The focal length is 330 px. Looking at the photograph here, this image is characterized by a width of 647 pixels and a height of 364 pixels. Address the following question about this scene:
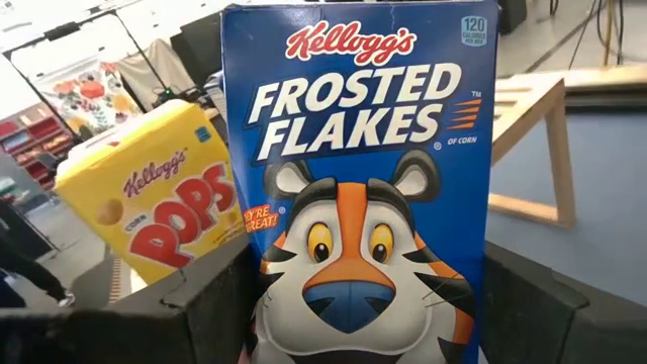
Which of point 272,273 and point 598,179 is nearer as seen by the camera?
point 272,273

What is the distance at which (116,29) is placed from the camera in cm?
373.9

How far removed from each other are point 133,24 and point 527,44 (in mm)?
4271

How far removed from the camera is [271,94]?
0.249 feet

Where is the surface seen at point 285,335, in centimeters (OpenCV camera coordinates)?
(-1.0, 3.6, 7.7)

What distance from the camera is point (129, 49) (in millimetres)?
3836

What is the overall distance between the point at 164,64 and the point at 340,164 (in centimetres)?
440.3

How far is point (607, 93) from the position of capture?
51.7 centimetres

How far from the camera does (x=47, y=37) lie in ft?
11.384

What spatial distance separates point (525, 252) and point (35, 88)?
4.783 metres

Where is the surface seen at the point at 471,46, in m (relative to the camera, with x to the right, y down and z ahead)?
(0.033, -0.032, 0.075)

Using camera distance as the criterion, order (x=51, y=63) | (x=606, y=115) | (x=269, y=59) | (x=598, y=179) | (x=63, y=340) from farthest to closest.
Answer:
(x=51, y=63), (x=606, y=115), (x=598, y=179), (x=269, y=59), (x=63, y=340)

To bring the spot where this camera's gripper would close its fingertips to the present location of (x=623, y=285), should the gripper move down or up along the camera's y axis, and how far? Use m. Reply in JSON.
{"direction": "down", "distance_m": 0.070}

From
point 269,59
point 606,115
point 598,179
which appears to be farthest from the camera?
point 606,115

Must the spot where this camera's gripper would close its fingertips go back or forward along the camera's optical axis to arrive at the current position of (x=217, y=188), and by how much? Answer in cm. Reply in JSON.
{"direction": "forward", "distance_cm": 6.8}

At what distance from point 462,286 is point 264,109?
0.208ft

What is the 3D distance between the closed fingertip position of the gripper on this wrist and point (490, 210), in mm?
382

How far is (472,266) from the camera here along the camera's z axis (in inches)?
3.10

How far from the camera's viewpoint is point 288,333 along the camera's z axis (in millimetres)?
77

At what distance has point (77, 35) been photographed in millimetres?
3595

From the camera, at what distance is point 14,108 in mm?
3476

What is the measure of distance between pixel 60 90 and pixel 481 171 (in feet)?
15.684

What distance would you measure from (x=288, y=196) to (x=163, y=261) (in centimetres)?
12.1

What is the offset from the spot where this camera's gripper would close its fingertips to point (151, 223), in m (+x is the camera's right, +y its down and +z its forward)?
(-0.096, 0.000, 0.050)

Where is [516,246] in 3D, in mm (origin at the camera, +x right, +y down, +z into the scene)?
(214, 69, 367)

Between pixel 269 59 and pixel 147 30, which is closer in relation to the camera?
pixel 269 59

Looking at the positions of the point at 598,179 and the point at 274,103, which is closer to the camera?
the point at 274,103
